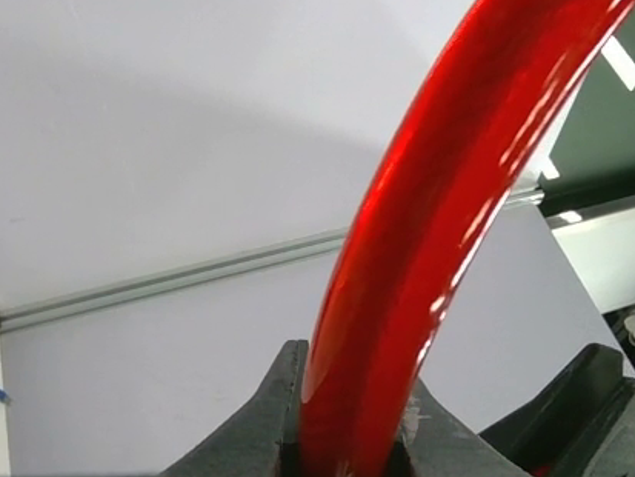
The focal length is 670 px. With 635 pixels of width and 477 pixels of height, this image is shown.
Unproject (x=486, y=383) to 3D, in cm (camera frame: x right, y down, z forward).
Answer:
(26.7, 22.9, 102.4)

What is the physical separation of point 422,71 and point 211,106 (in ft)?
0.95

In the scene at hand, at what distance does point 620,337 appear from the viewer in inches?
103.64

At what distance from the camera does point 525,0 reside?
0.06 metres

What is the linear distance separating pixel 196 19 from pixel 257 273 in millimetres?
490

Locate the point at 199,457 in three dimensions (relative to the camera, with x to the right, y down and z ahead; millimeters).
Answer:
(-15, 28, 84)

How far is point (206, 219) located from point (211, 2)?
37.4 centimetres

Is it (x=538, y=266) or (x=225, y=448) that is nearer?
(x=225, y=448)

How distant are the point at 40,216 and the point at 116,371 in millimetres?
265

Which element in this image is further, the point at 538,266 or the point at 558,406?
the point at 538,266

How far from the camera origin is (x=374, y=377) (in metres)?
0.08

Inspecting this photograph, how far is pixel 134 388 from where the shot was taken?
39.49 inches

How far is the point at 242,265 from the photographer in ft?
3.68

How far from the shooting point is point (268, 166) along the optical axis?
0.97 metres

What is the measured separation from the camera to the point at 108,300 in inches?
42.35

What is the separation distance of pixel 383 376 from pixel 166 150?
83.2cm

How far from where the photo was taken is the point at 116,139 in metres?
0.84

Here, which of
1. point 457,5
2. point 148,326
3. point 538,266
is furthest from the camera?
point 538,266

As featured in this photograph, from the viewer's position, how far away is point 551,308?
1.11 meters

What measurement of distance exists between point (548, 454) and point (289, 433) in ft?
0.47

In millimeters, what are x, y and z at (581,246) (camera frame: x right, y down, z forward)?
(723, 24, 1778)

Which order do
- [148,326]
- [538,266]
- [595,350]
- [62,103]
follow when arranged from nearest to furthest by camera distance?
1. [595,350]
2. [62,103]
3. [148,326]
4. [538,266]

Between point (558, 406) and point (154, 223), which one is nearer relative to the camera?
point (558, 406)
